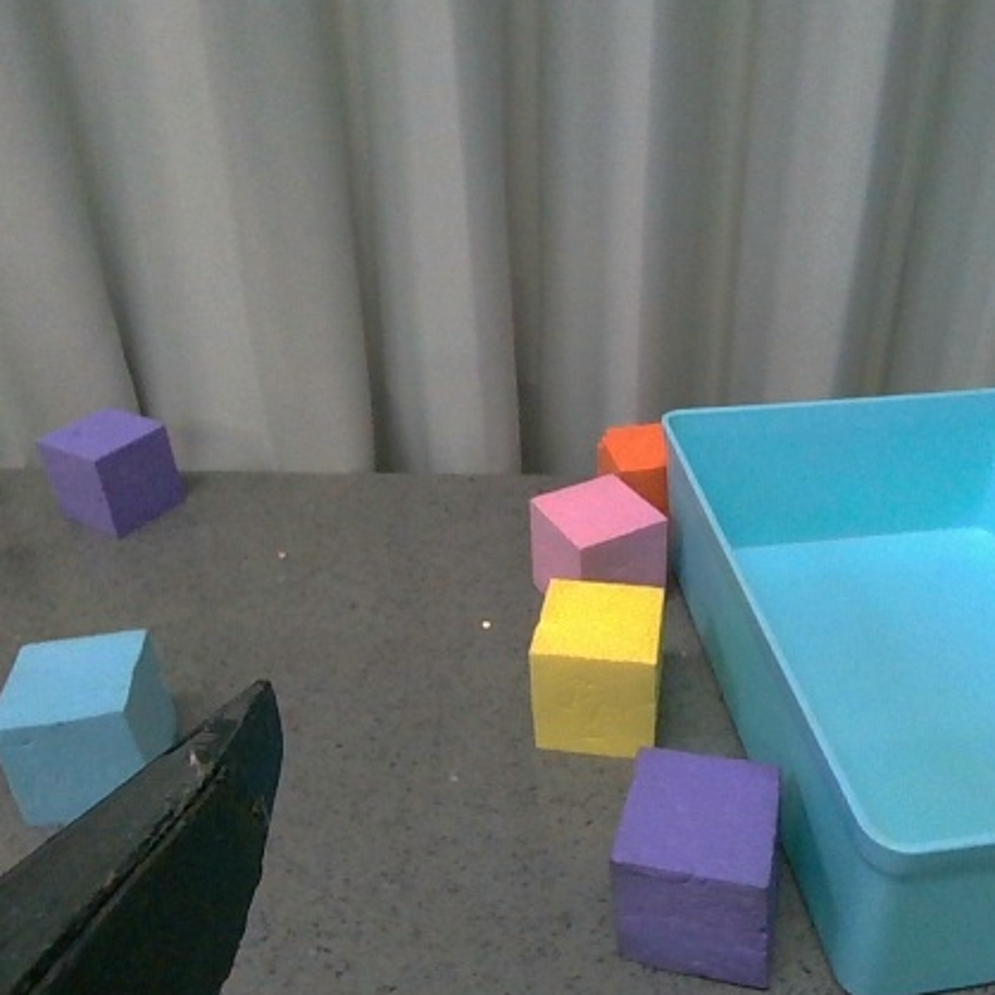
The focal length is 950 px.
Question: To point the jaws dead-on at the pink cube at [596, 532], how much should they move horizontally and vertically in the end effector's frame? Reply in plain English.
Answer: The alignment correction needed for the pink cube at [596, 532] in the tool frame is 0.4cm to the right and 21.1cm down.

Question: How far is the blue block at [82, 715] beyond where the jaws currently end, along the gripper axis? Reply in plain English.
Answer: For the fingertips to be even with the blue block at [82, 715], the arm must advance 22.6cm.

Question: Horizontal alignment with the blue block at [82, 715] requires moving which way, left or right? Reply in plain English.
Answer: To bring the tool in line with the blue block at [82, 715], nudge it left.

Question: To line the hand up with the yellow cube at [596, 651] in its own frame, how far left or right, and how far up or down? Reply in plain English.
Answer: The in-plane displacement from the gripper axis to the yellow cube at [596, 651] amounts to 0.2cm to the right and 20.7cm down.

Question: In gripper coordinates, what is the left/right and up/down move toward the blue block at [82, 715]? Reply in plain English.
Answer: Aligning the claw with the blue block at [82, 715] in the tool frame takes 21.9cm to the left and 21.5cm down.

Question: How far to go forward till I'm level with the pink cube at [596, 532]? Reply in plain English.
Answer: Ignoring sideways offset, the pink cube at [596, 532] is ahead of the fingertips along the approach axis by 36.9cm.

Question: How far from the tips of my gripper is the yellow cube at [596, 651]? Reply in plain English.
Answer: The gap from the gripper tips to the yellow cube at [596, 651] is around 33.4cm.

